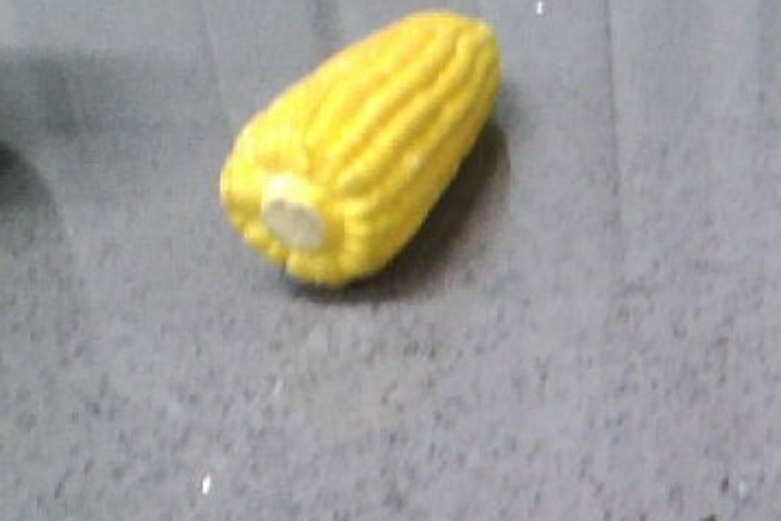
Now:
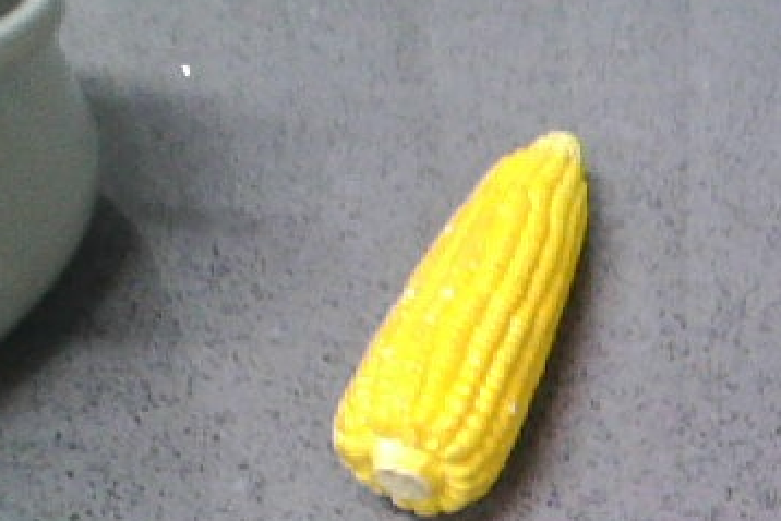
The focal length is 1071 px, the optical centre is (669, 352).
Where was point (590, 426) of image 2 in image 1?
[507, 229]
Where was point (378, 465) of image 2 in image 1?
[267, 199]
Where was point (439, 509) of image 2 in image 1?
[338, 270]
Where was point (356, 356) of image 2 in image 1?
hidden
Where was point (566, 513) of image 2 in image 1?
[481, 288]
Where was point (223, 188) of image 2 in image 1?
[128, 106]
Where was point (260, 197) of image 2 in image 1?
[166, 109]
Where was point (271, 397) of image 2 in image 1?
[163, 230]
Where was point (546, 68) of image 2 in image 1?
hidden
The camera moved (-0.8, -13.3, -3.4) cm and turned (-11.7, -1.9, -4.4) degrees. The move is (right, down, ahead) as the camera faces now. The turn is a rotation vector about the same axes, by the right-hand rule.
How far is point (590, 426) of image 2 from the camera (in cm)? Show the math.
Same point in image 1: (507, 229)
Lens distortion: small
Without the rotation = (507, 229) rotated by (11.7, 1.9, 4.4) degrees = (555, -11)
Parallax in y = -11 - 426 = -437 px
Pixels from centre = -11 - 352 = -363 px
Depth = (focal length × move down - pixels from centre × move ahead) / parallax = (1071 × (-13.3) - (-363) × (-3.4)) / (-437) = (-14244.3 - 1234.2) / (-437) = -15478.5 / (-437) = 35.4 cm
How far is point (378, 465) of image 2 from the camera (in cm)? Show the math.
Same point in image 1: (267, 199)
Lens distortion: small
Without the rotation = (267, 199) rotated by (11.7, 1.9, 4.4) degrees = (308, -62)
Parallax in y = -62 - 465 = -527 px
Pixels from centre = -62 - 352 = -414 px
Depth = (focal length × move down - pixels from centre × move ahead) / parallax = (1071 × (-13.3) - (-414) × (-3.4)) / (-527) = (-14244.3 - 1407.6) / (-527) = -15651.9 / (-527) = 29.7 cm
